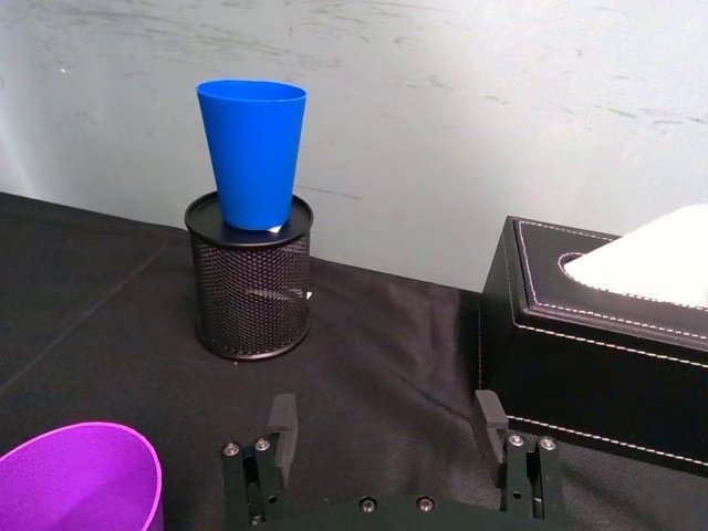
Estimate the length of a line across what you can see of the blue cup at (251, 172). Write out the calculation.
Actual span ≈ 9.7 cm
Edges: (251, 80), (251, 231)
Span in the image = 231 - 80 = 151 px
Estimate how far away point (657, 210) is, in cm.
57.4
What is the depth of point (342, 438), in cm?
26.6
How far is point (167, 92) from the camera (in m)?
0.669
